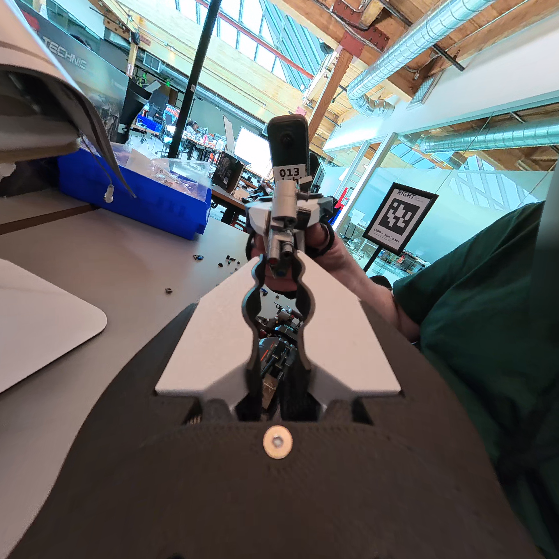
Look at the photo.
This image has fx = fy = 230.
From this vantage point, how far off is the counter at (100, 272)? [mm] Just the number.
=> 330
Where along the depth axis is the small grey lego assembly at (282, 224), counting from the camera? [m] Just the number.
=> 0.14
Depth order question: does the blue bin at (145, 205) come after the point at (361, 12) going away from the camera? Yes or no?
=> No
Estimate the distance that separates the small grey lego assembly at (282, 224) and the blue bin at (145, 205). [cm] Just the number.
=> 49
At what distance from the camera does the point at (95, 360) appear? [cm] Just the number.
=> 22
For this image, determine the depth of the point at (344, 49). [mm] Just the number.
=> 3383
